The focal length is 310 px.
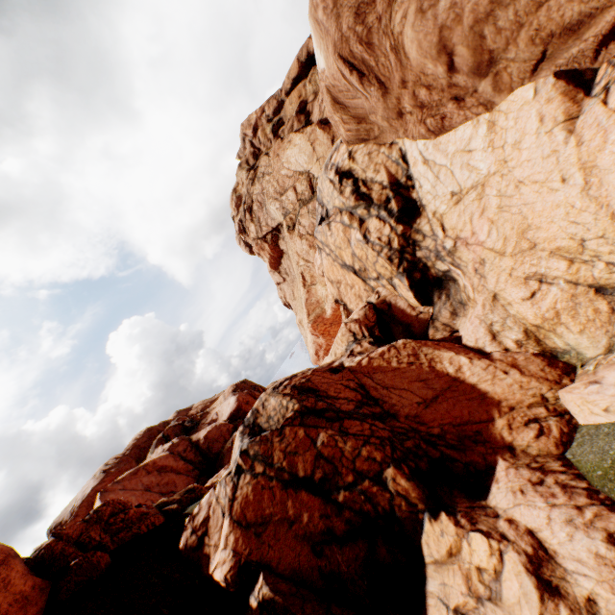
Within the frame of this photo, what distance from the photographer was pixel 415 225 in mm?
12047

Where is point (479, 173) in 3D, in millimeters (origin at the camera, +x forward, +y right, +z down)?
(9805, 5500, -4274)

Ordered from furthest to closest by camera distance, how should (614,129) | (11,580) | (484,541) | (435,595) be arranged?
(11,580)
(614,129)
(435,595)
(484,541)

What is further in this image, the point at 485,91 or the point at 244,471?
the point at 485,91

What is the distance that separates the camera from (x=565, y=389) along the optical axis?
260 inches

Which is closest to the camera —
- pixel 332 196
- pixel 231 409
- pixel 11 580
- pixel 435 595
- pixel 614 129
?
pixel 435 595

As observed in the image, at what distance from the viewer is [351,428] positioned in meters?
7.97

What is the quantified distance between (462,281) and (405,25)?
7983mm

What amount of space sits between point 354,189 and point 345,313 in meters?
6.89

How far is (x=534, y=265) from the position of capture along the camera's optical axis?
7.97 metres

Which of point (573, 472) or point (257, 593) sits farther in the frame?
point (257, 593)

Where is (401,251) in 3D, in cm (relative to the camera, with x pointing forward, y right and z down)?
(1222, 372, -223)

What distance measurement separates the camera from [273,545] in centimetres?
696

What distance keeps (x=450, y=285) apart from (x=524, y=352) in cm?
402

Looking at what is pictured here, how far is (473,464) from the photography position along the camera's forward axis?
22.0ft

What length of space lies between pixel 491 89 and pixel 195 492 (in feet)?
54.0

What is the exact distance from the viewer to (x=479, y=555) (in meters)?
5.04

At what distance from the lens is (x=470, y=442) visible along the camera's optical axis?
23.0 feet

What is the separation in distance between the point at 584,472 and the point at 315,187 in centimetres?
2529

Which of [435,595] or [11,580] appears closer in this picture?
[435,595]

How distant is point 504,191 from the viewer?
8.96 meters

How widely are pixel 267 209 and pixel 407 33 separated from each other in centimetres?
2407

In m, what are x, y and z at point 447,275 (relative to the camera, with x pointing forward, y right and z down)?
(11.44, 5.20, -1.20)
